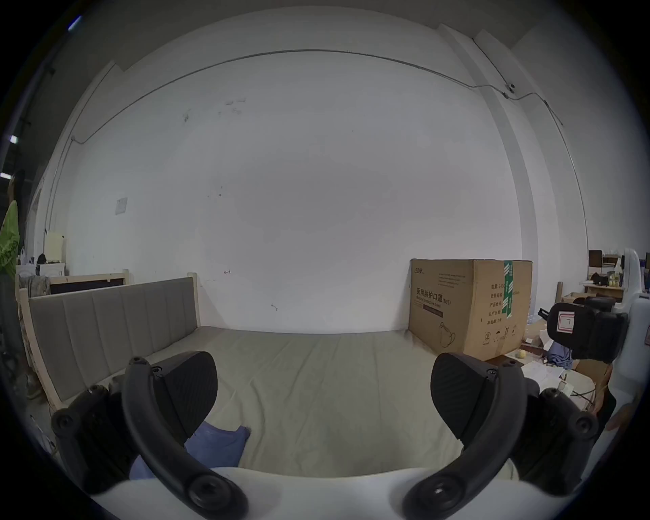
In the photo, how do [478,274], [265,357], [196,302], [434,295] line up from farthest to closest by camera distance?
[196,302]
[434,295]
[265,357]
[478,274]

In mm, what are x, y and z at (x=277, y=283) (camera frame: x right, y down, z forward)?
(-312, 148, 1223)

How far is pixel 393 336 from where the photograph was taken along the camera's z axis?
1122 millimetres

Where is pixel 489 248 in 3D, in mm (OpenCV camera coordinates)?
(1414, -102, 1268)

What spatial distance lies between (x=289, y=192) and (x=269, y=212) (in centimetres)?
18.6

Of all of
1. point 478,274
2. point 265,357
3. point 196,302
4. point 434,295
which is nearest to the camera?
point 478,274

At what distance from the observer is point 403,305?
1250 mm

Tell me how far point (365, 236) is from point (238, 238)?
0.851 meters

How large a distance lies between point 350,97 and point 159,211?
6.098ft

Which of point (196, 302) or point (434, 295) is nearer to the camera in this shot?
point (434, 295)

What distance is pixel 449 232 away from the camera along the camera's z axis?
4.139ft

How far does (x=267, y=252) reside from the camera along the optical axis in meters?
1.221

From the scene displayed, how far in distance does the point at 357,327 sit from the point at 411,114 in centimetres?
180.1

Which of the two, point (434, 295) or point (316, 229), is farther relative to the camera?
point (316, 229)

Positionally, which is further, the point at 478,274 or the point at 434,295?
the point at 434,295

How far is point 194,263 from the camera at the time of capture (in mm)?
1196

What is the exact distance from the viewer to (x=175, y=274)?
118.6cm

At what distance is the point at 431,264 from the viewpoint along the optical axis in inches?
39.20

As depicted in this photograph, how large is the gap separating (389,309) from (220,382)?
108.5 cm

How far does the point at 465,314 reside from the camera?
0.668 meters

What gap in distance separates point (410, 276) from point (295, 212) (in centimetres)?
89.6

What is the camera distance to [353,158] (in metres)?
1.242

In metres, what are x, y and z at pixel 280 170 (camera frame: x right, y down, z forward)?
(-0.312, -0.626, 1.225)
